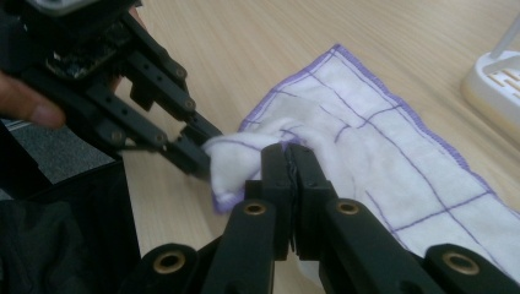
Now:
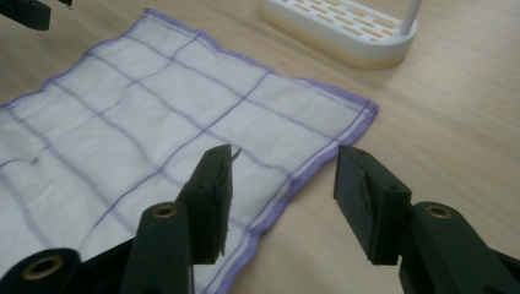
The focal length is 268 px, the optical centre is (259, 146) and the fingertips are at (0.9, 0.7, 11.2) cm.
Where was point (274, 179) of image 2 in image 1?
out of view
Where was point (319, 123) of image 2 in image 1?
out of view
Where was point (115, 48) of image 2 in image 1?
[304, 86]
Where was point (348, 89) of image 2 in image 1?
out of view
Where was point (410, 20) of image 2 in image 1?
out of view
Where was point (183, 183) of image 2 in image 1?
out of view
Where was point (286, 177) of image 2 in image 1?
out of view
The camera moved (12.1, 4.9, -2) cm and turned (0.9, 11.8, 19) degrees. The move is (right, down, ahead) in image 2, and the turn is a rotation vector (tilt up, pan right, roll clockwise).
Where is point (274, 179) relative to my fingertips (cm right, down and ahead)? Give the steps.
Same point in image 1: out of view, so can't triangulate
Depth by eye ≈ 18.1 cm
Right of the camera = (x − centre x) × depth ÷ focal length = (274 − 259) × 18.1 ÷ 268 = 1.0 cm
Down from the camera = (y − centre y) × depth ÷ focal length = (179 − 146) × 18.1 ÷ 268 = 2.2 cm
From the fingertips = (right, down, depth) − fingertips = (1.0, 2.2, 18.1) − (0.9, 0.7, 11.2) = (0.1, 1.5, 6.9) cm
Is that point where the fingertips would close? no
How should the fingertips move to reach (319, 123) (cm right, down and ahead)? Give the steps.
Same point in image 1: out of view, so can't triangulate
Depth by eye ≈ 20.5 cm
Right of the camera = (x − centre x) × depth ÷ focal length = (319 − 259) × 20.5 ÷ 268 = 4.6 cm
Down from the camera = (y − centre y) × depth ÷ focal length = (123 − 146) × 20.5 ÷ 268 = -1.8 cm
From the fingertips = (right, down, depth) − fingertips = (4.6, -1.8, 20.5) − (0.9, 0.7, 11.2) = (3.7, -2.5, 9.3) cm
Is that point where the fingertips would close? no
